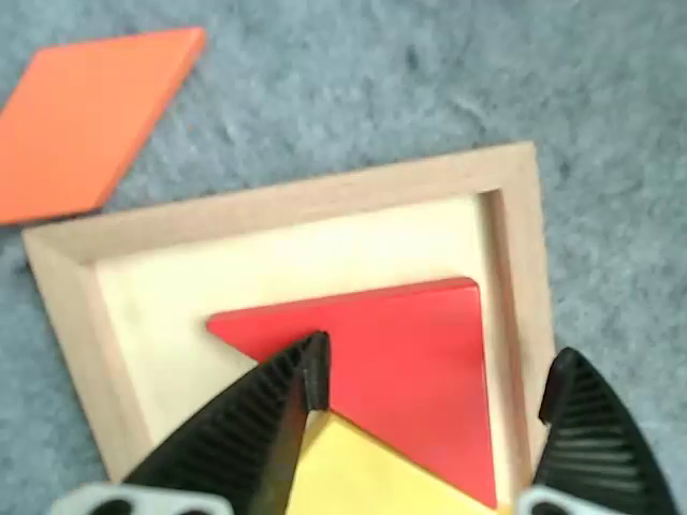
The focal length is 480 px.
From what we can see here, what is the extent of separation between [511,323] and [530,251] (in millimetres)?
19

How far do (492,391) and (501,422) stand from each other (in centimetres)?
1.1

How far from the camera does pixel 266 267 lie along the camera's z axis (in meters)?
0.116

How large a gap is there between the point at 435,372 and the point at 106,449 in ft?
0.272

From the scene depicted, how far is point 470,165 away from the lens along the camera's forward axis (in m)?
0.111

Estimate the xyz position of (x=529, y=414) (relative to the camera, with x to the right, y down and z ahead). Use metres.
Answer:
(0.046, 0.041, 0.128)

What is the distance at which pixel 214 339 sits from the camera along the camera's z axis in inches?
4.72

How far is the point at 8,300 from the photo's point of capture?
0.110m

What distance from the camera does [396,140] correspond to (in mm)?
109

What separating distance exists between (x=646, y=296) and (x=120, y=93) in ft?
0.435

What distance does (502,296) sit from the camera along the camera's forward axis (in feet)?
0.402

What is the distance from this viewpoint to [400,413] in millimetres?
126

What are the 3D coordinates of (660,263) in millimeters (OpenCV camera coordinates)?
(76, 1, 122)

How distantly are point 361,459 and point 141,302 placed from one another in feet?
0.224

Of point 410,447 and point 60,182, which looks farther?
point 410,447

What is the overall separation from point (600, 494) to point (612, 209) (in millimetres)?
68

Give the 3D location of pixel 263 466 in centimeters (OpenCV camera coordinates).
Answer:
(-1.6, 3.5, 8.2)

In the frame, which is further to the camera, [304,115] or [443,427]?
[443,427]

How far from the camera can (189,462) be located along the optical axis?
8.0 cm

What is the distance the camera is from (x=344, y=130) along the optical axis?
0.108 metres
